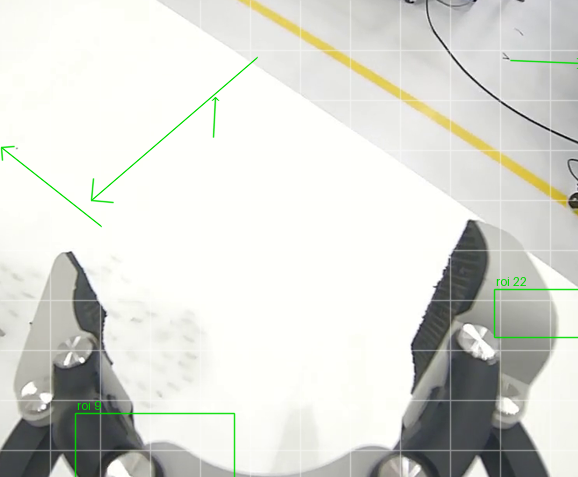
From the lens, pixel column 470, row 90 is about 211.9 centimeters away.
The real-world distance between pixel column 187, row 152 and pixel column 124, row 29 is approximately 20.7 centimeters.
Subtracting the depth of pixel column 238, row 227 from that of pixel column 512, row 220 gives 125.6 centimeters.
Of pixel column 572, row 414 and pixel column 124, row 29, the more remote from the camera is pixel column 124, row 29.
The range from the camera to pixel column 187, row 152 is 32.8 centimeters.
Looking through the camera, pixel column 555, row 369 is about 32.0 centimeters away.
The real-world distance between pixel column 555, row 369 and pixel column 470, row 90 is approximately 218.0 centimeters.
